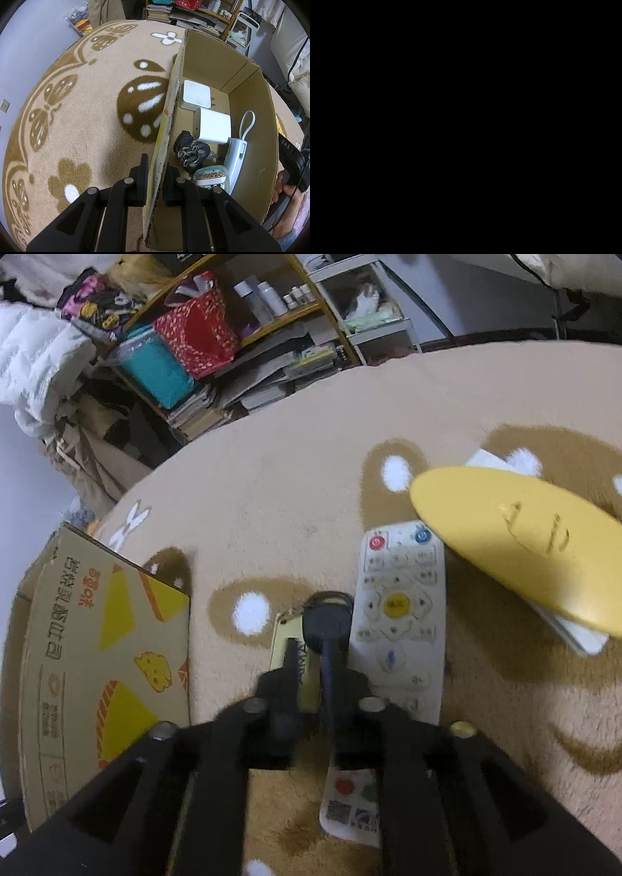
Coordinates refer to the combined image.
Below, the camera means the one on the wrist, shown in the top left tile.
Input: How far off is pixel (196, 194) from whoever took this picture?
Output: 6.2 centimetres.
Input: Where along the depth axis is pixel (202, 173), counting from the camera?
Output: 14.3 centimetres.
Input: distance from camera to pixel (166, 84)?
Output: 20.7 centimetres.
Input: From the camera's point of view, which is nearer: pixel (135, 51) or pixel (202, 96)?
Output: Pixel (202, 96).
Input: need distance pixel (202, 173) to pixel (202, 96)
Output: 11.8 centimetres.
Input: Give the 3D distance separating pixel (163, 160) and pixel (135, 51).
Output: 25.7 centimetres.
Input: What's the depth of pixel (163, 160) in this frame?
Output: 7.4 centimetres.
